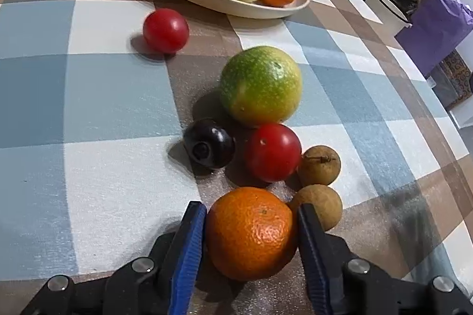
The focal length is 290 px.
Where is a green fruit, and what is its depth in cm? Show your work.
Location: (259, 81)
Opposite edges: (220, 93), (302, 77)
Span in pixels = sqrt((302 - 220)**2 + (93 - 77)**2) = 84 px
Real span ~ 4.6 cm
Distance = focal length * real span / span in pixels = 290 * 4.6 / 84 = 15.9 cm
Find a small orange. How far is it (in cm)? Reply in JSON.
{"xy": [249, 224], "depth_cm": 10.7}
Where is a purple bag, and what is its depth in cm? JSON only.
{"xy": [441, 21], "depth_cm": 108.6}
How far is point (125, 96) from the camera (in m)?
0.15
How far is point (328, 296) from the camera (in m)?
0.07
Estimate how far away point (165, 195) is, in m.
0.14
